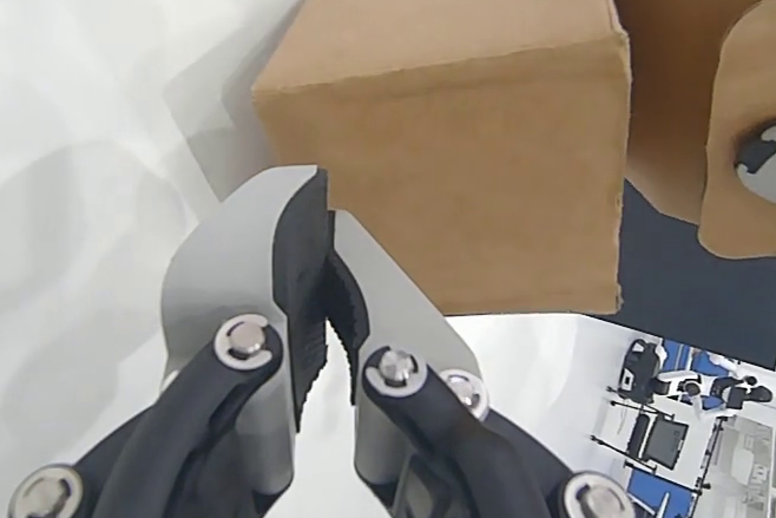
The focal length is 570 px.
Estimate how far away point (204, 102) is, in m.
0.155
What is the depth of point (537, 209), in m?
0.138
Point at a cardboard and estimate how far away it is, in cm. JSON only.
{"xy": [479, 94], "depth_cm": 12.3}
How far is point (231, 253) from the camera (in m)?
0.098
